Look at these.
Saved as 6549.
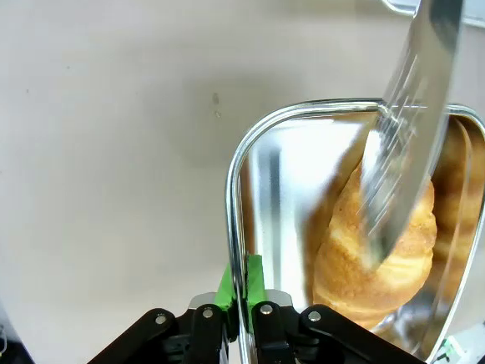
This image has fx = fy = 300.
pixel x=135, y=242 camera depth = 301 mm
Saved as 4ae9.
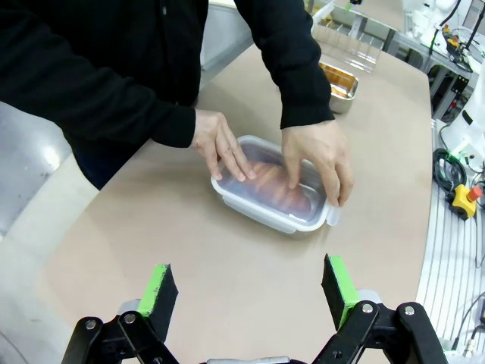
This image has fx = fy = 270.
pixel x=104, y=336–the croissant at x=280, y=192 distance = 387 mm
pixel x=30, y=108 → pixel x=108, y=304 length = 307 mm
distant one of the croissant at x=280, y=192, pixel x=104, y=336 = The croissant at x=280, y=192
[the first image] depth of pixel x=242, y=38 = 256 mm
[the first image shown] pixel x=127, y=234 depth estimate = 298 mm
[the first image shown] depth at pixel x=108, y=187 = 280 mm
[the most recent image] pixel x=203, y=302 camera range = 377 mm
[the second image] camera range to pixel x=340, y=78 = 658 mm
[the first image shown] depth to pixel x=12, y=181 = 261 mm
